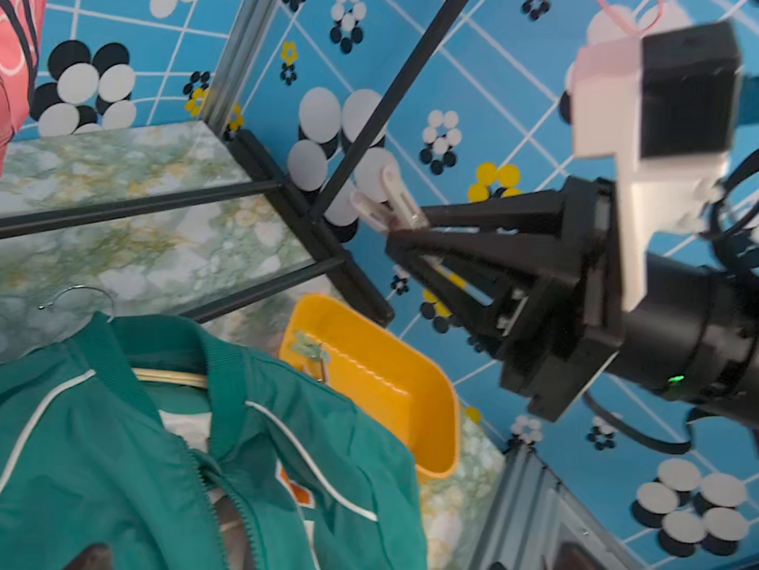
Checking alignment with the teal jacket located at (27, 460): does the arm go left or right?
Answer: left
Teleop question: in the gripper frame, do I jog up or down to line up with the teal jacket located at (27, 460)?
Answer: down
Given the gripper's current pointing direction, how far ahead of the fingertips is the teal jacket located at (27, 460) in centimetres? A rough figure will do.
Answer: 14
